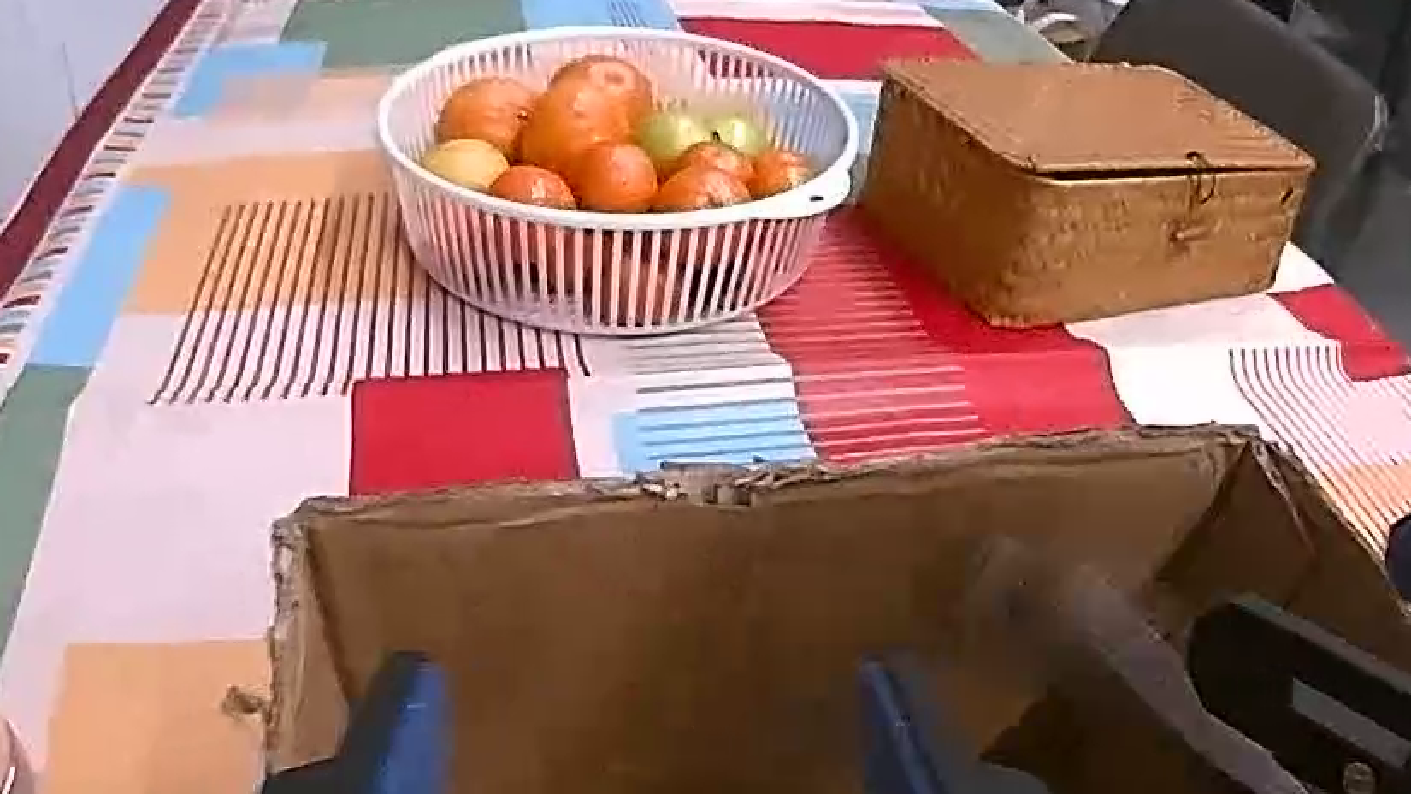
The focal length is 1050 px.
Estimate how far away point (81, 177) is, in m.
0.62
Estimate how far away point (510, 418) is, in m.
0.46
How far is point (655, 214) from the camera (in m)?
0.46
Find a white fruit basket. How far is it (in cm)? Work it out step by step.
Location: (525, 262)
Edge pixels: (394, 181), (850, 181)
Size in pixels = 850 - 394 = 456 px
Physical size ≈ 22.0 cm
Distance from the camera = focal length × physical size / size in pixels = 1050 × 22.0 / 456 = 50.7 cm
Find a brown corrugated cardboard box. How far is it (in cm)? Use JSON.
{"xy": [649, 649], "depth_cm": 24.0}
